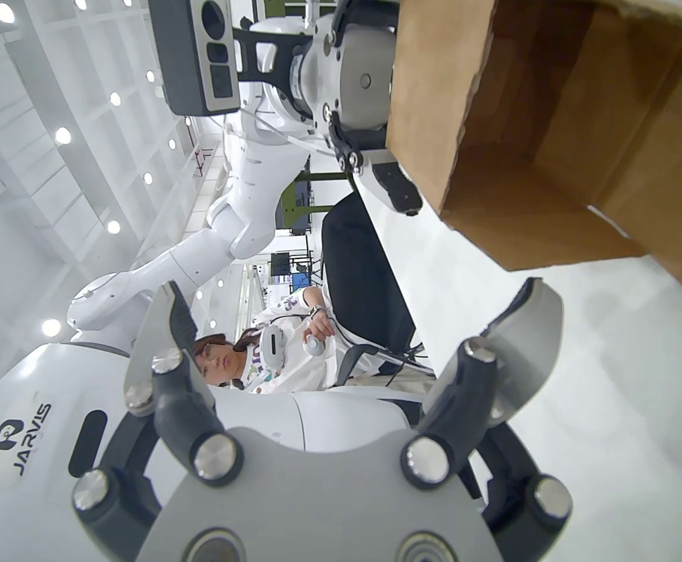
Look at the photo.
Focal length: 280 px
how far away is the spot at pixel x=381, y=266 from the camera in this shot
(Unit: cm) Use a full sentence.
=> Looking through the camera, the spot at pixel x=381, y=266 is about 76.1 cm away.
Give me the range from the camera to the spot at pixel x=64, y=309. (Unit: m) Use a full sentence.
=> The estimated depth of the spot at pixel x=64, y=309 from the camera is 3.795 m.
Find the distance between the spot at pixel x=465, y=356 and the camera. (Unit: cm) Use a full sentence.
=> Measured from the camera, the spot at pixel x=465, y=356 is 7.5 cm away.
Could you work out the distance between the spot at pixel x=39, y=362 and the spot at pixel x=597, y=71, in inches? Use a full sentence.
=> The estimated distance from the spot at pixel x=597, y=71 to the spot at pixel x=39, y=362 is 23.3 in.
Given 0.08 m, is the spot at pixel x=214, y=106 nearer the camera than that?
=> Nope.
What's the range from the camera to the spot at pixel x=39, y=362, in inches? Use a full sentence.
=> The z-distance from the camera to the spot at pixel x=39, y=362 is 13.3 in.
